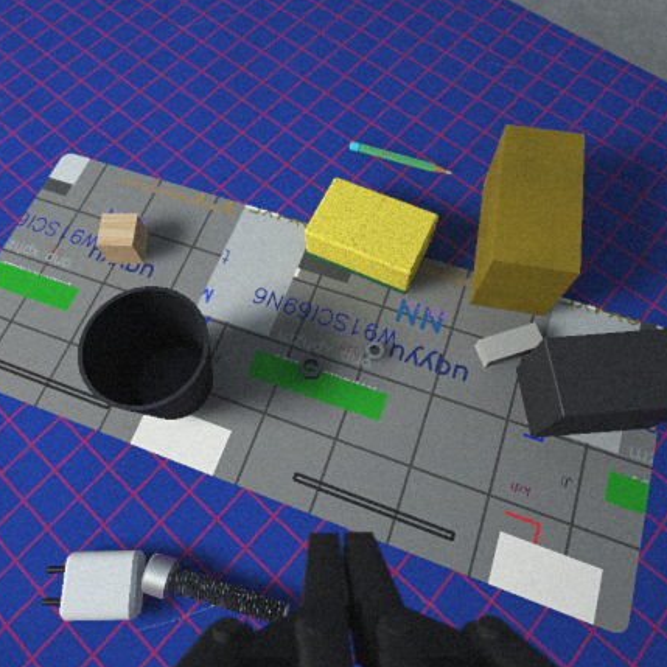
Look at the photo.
TCP correction for the plug: Left by 0.135 m, then down by 0.129 m.
the bolt separation from fingertips: 0.263 m.
the cup left/right of gripper: Left.
distance, fingertips to the sponge at (370, 235): 0.325 m.
